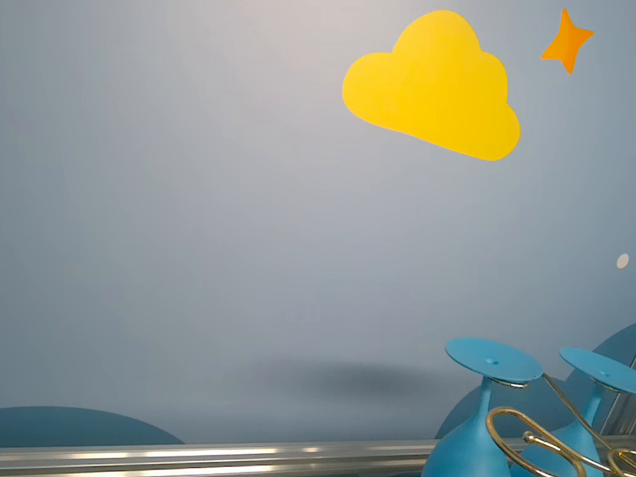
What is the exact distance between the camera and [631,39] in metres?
0.53

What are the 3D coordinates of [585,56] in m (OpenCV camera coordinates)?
(0.331, -0.208, 0.517)

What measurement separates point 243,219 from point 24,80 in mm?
215

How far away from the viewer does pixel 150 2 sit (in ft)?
1.25

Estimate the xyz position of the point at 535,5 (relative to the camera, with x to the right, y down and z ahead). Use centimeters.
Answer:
(24.8, -24.4, 48.1)

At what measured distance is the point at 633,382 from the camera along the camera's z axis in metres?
0.32

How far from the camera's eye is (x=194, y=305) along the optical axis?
1.536ft

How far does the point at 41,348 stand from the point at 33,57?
260mm

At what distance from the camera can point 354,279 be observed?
52.0 centimetres

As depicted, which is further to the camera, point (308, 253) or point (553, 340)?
point (553, 340)

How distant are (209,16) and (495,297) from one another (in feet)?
1.60

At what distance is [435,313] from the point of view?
22.58 inches

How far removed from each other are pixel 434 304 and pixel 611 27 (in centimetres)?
38.8

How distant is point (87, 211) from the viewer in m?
0.41

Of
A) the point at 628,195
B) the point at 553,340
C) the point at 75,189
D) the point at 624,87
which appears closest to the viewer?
the point at 75,189

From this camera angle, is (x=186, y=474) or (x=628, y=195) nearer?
(x=186, y=474)

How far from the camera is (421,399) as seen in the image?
61.5 cm

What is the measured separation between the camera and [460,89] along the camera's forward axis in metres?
0.49

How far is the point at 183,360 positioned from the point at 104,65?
294 millimetres

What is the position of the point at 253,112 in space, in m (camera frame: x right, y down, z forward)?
(-0.064, -0.115, 0.430)

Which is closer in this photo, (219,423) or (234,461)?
(234,461)

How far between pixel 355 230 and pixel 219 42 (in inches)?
9.19

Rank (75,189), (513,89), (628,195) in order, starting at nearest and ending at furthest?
(75,189) → (513,89) → (628,195)
